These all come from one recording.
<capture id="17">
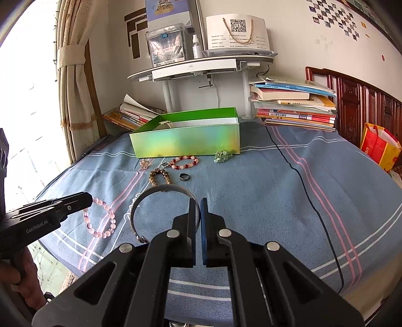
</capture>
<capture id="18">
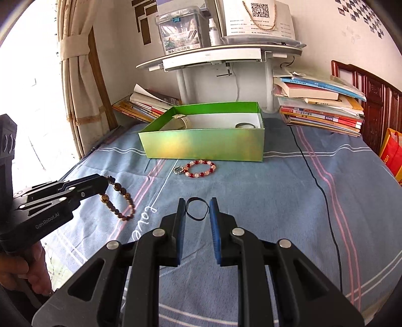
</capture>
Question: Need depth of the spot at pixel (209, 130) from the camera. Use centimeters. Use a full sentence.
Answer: The distance from the camera to the spot at pixel (209, 130) is 28.9 cm.

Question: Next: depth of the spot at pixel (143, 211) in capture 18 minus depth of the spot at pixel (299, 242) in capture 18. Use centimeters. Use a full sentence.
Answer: Along the optical axis, the spot at pixel (143, 211) in capture 18 is offset behind the spot at pixel (299, 242) in capture 18 by 9.2 cm.

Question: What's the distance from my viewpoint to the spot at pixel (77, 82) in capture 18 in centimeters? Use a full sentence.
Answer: The spot at pixel (77, 82) in capture 18 lies at roughly 36.2 cm from the camera.

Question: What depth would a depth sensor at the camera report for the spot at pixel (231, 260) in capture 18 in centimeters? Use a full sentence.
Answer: From where the picture was taken, the spot at pixel (231, 260) in capture 18 is about 6.2 cm away.

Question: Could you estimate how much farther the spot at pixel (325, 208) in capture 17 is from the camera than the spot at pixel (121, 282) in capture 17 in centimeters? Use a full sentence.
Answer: Relative to the spot at pixel (121, 282) in capture 17, the spot at pixel (325, 208) in capture 17 is further back by 12.5 cm.

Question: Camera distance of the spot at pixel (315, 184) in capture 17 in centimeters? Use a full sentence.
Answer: The spot at pixel (315, 184) in capture 17 lies at roughly 21.8 cm from the camera.

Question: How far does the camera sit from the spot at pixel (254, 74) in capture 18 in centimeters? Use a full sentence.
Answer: The depth of the spot at pixel (254, 74) in capture 18 is 52.4 cm.

